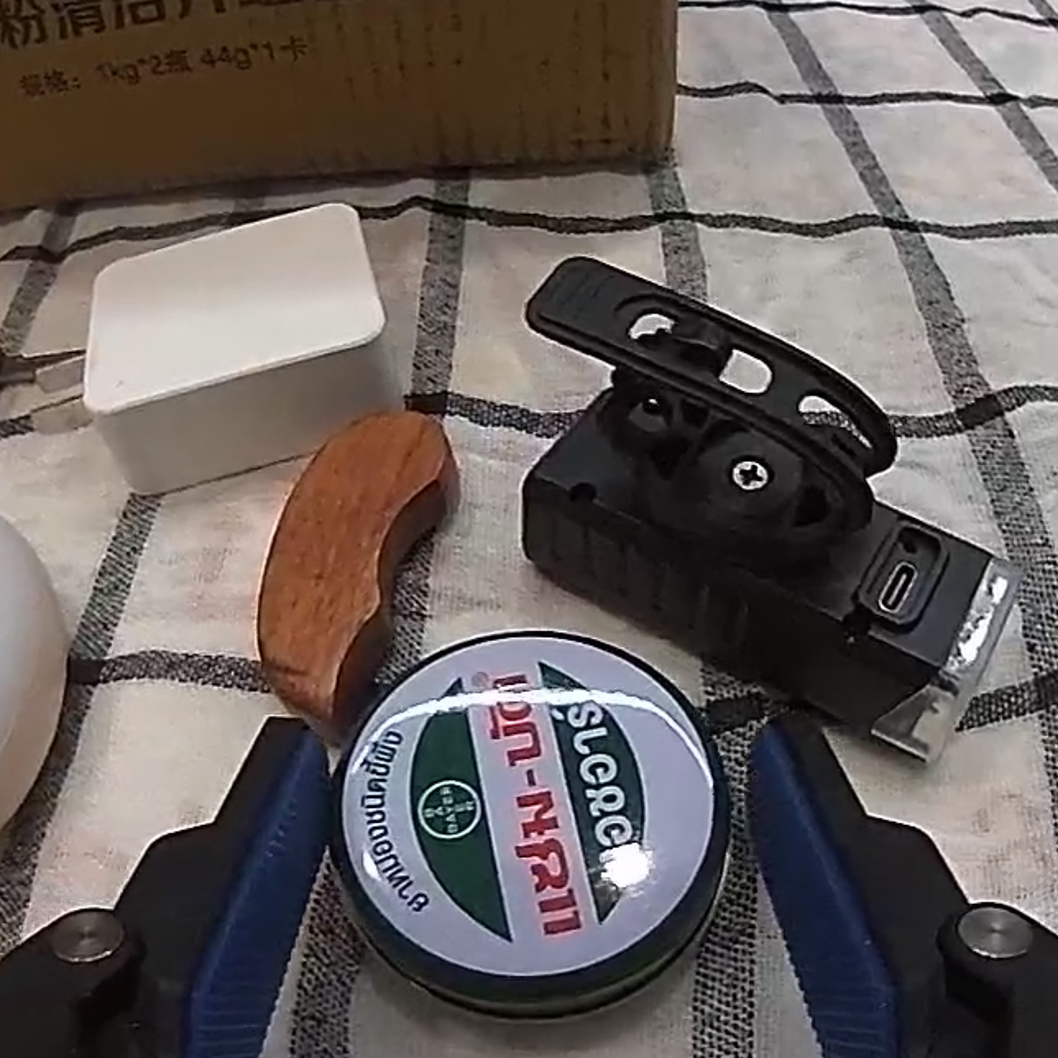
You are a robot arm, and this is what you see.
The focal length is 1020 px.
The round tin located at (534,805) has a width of 47 millimetres.
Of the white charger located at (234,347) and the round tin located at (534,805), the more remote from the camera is the white charger.
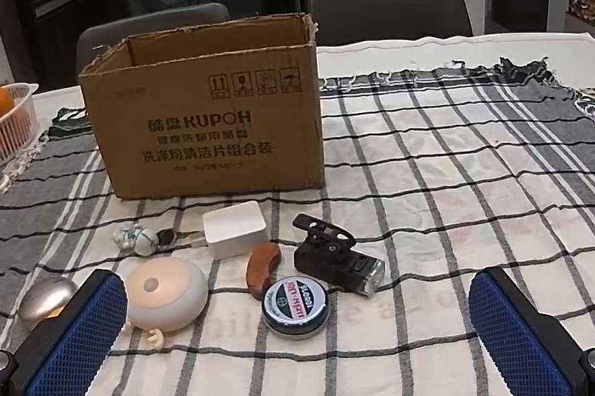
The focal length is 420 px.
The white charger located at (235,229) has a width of 56 millimetres.
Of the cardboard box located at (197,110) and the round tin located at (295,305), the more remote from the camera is the cardboard box.
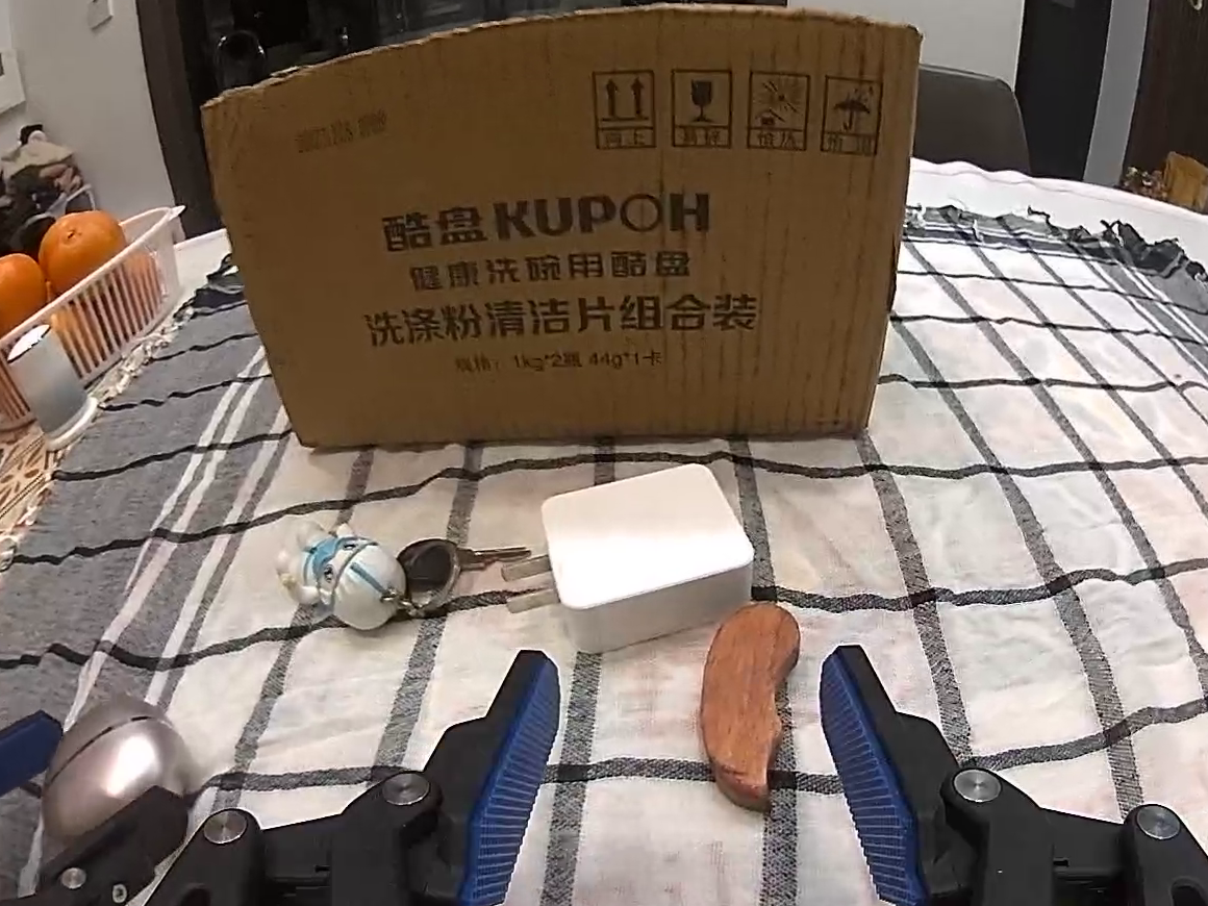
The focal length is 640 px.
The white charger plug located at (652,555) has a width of 48 millimetres.
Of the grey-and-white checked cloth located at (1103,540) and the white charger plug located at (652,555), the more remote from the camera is the grey-and-white checked cloth.
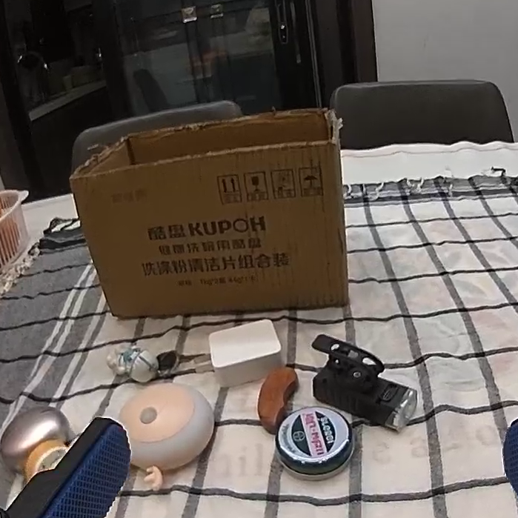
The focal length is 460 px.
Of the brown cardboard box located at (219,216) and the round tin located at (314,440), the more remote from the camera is the brown cardboard box.
